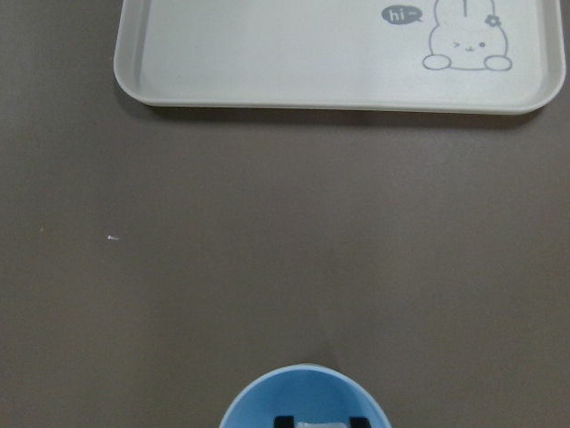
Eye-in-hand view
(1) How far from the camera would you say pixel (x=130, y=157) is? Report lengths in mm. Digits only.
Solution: 295
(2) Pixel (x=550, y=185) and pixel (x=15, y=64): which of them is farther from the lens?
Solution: pixel (x=15, y=64)
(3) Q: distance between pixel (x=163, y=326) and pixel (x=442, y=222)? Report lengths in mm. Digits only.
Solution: 191
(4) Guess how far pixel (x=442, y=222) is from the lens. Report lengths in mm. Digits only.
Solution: 268
